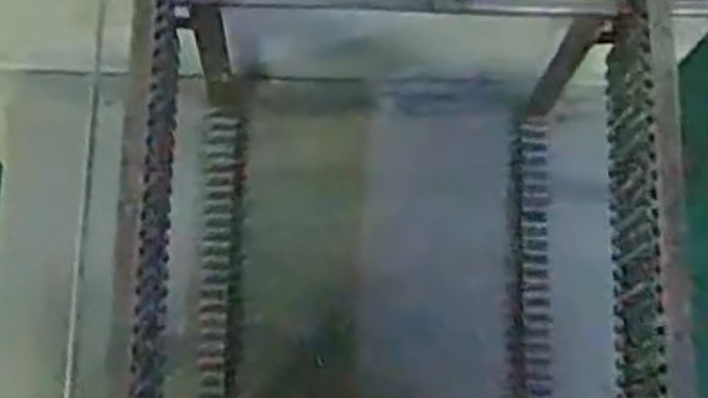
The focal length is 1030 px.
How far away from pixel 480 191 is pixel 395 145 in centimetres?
8.9

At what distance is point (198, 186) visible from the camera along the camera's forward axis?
93.9 centimetres

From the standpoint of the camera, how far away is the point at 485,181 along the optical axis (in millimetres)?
957

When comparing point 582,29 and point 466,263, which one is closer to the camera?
point 582,29

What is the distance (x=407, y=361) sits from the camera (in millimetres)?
938

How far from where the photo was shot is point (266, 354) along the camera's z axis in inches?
36.87

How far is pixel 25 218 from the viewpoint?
0.922 m

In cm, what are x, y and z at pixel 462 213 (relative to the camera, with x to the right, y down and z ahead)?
(10.0, 1.3, 96.2)

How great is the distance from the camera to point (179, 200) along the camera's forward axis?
92.8 centimetres

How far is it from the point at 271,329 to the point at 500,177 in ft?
0.820

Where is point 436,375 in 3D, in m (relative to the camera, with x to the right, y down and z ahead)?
(0.073, 0.159, 0.931)

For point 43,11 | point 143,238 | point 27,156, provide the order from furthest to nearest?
point 27,156 → point 43,11 → point 143,238

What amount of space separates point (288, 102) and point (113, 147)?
0.284m

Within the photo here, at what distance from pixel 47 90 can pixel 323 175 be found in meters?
0.264

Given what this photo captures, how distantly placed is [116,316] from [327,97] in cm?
36.5

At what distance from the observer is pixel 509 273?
3.058 feet

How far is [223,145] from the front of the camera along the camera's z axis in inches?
37.28

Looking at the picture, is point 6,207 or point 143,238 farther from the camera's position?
point 6,207

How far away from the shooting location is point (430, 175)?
0.963 m

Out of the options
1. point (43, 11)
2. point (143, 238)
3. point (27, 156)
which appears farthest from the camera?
point (27, 156)

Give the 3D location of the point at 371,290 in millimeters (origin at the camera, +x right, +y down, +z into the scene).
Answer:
(16, 85, 963)

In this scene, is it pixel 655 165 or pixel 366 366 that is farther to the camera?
pixel 366 366

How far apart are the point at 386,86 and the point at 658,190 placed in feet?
1.056
